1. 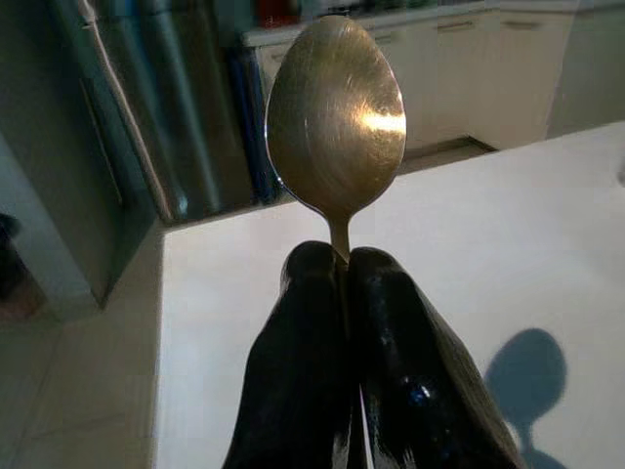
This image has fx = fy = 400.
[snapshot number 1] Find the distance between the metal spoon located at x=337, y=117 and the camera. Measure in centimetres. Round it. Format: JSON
{"estimate_cm": 12}
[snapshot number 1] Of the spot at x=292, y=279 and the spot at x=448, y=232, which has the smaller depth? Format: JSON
{"estimate": "spot at x=292, y=279"}
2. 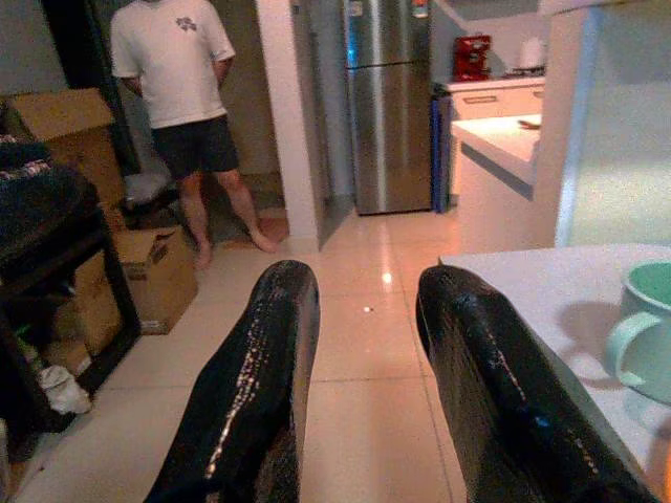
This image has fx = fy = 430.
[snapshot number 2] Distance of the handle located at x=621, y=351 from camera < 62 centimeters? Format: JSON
{"estimate": true}
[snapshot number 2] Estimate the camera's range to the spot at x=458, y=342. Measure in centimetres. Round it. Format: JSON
{"estimate_cm": 7}
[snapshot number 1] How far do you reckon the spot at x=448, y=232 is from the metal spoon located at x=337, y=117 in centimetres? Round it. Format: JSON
{"estimate_cm": 25}
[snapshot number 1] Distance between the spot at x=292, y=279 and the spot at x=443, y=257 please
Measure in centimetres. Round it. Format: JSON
{"estimate_cm": 25}
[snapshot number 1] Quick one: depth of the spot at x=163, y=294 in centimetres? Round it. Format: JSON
{"estimate_cm": 30}
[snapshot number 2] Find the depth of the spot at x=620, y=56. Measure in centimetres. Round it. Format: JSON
{"estimate_cm": 48}
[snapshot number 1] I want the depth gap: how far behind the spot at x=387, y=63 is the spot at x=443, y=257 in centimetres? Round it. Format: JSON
{"estimate_cm": 18}
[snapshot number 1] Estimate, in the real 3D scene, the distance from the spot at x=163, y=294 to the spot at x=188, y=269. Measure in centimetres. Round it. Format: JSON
{"estimate_cm": 3}
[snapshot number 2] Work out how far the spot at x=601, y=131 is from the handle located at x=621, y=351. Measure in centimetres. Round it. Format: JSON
{"estimate_cm": 33}
